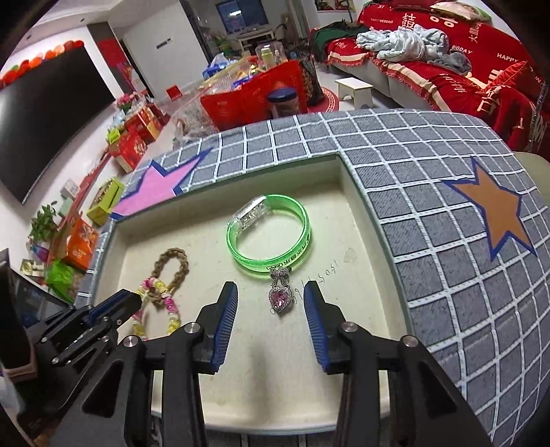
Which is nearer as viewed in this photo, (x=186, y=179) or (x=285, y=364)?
(x=285, y=364)

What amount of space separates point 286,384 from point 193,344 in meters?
0.090

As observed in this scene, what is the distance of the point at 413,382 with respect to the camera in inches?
1.76

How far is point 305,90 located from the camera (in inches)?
24.95

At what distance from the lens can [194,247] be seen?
208 millimetres

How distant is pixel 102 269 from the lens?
0.652ft

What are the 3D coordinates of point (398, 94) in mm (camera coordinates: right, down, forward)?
(804, -877, 915)

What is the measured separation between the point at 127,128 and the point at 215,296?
2.570m

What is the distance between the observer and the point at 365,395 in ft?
0.144

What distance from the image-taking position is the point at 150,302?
0.609 ft

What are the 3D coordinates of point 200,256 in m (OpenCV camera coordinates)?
(-0.068, 0.021, 0.200)

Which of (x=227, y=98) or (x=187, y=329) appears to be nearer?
(x=187, y=329)

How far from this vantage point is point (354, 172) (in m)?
0.213

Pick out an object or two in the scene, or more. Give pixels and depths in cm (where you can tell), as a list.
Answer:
- cream tray floor (361, 309): 13.7 cm
- green bangle (272, 237)
- grey checked cloth (430, 179): 18.0 cm
- heart pendant (282, 298): 14.9 cm

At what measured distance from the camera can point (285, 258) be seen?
16.1cm

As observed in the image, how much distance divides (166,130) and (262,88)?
84.07 inches

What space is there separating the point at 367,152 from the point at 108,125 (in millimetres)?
2961

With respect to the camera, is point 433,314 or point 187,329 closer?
point 187,329
